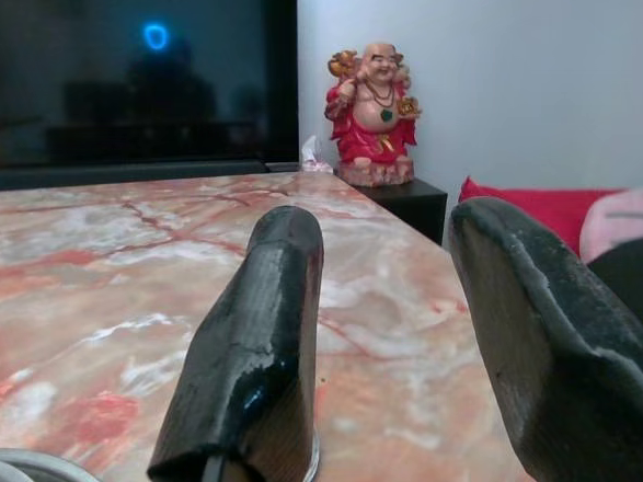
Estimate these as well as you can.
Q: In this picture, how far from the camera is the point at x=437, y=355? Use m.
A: I'd estimate 0.332 meters.
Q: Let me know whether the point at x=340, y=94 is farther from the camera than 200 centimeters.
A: no
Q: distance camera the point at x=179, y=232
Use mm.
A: Close to 574 millimeters.
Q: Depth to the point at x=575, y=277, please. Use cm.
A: About 6.5 centimeters.
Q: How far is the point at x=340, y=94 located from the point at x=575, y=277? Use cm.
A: It comes to 139.0 centimeters.
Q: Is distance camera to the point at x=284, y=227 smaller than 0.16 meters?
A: yes
